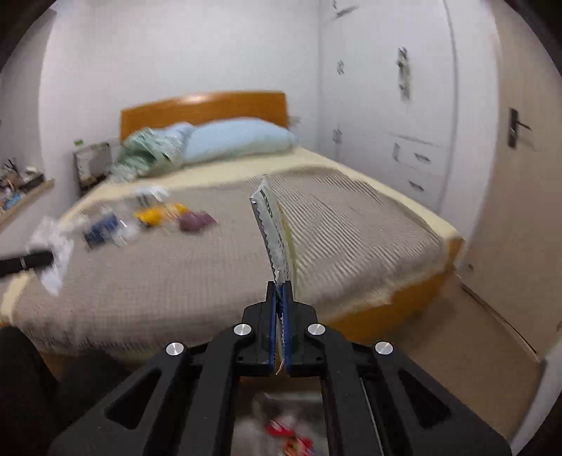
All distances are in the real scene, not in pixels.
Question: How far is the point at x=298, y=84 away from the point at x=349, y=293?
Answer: Roughly 227.2 cm in a straight line.

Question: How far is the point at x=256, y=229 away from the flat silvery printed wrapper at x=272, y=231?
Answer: Roughly 48.3 cm in a straight line.

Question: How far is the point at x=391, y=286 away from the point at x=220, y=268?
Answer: Roughly 40.6 cm in a straight line.

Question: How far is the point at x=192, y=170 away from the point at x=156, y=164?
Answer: Roughly 23.9 cm in a straight line.

